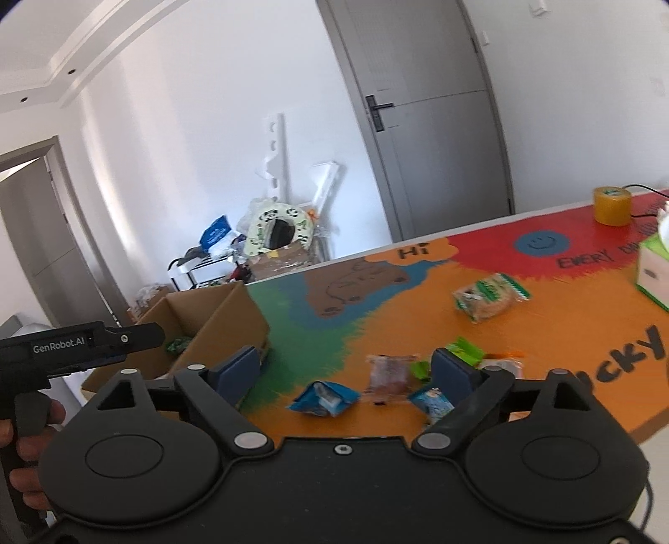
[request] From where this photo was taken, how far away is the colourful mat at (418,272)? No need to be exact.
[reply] Somewhere near 47 centimetres.
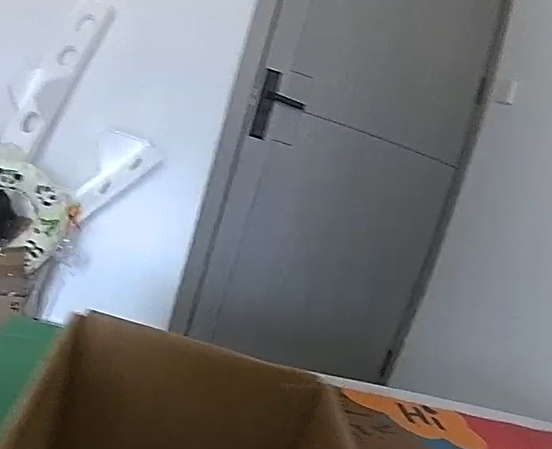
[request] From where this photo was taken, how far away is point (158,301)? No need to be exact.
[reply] Somewhere near 205 centimetres.
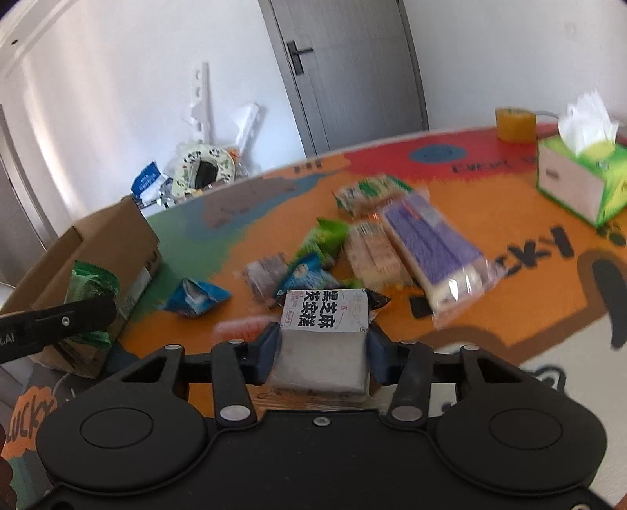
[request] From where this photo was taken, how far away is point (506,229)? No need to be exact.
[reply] Somewhere near 24 centimetres.
